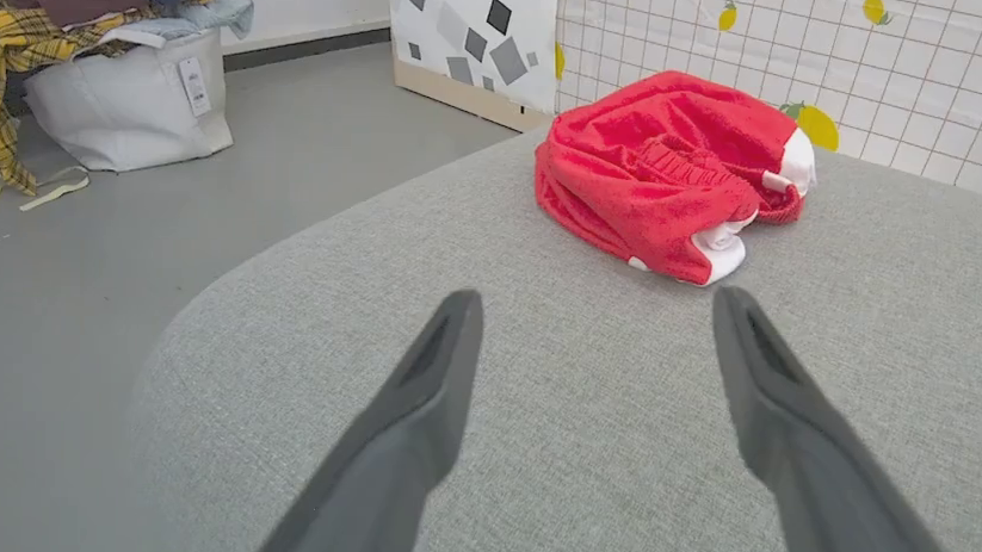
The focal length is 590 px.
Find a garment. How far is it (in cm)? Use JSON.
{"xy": [674, 163], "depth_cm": 30.1}
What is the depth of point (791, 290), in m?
0.307
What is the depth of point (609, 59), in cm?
106.5
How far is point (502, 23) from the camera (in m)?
1.161
